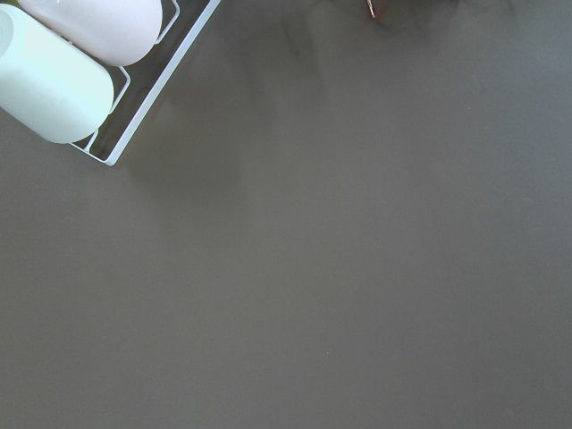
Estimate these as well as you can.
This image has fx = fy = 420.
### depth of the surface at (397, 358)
369 millimetres

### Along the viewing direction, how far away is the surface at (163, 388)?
379 millimetres

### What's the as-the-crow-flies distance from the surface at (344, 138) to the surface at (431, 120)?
84 millimetres

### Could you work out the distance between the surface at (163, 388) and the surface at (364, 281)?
208 millimetres

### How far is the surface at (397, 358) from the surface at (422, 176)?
168 millimetres

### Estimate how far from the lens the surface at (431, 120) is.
396 millimetres

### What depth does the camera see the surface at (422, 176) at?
390 millimetres

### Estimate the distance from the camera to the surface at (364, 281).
380 millimetres

